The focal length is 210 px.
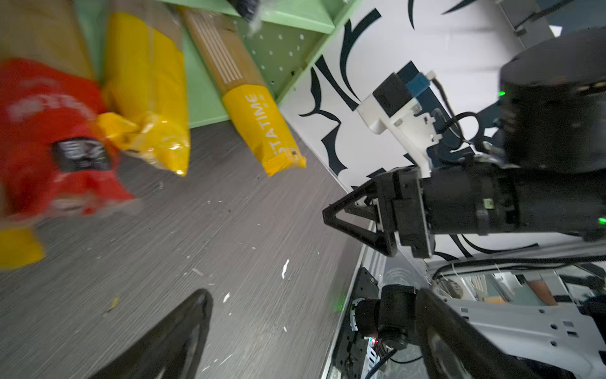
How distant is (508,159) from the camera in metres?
0.15

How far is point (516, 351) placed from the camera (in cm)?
26.4

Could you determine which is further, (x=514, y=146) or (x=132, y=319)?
(x=132, y=319)

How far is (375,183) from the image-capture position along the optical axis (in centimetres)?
17.7

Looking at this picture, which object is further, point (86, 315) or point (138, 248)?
point (138, 248)

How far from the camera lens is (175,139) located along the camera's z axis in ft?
0.68

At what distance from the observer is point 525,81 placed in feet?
0.36

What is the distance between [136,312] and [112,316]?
2.1 centimetres

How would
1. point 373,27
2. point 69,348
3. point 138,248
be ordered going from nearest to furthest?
point 69,348 < point 138,248 < point 373,27

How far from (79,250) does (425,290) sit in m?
0.36

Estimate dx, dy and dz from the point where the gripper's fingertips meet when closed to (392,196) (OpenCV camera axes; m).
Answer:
(0.066, -0.039, 0.076)

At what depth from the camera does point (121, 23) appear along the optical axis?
21.4 cm

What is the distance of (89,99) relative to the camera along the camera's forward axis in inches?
6.68

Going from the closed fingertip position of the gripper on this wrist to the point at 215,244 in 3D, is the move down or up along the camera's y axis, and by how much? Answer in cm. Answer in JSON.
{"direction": "down", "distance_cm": 4.5}

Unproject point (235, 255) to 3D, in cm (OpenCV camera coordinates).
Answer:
(-12.8, 11.7, 35.8)

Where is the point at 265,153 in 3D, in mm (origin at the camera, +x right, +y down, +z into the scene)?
(-61, -35, 286)

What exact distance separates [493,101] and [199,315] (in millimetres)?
560

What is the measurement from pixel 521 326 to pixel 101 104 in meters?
0.51

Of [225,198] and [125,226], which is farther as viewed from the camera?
[225,198]

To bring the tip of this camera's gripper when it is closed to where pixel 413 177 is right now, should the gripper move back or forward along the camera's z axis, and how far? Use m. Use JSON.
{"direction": "forward", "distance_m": 0.068}

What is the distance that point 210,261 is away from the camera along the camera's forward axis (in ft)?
1.09

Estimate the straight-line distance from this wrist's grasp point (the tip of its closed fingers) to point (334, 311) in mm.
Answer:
398

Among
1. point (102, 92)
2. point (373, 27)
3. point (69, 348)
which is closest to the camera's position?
point (102, 92)

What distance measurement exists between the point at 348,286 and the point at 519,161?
42.0 centimetres

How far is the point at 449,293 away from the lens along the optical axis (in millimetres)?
646

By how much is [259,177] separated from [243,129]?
0.17 m

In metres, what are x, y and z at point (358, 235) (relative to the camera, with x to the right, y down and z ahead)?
(0.044, 0.047, 0.196)
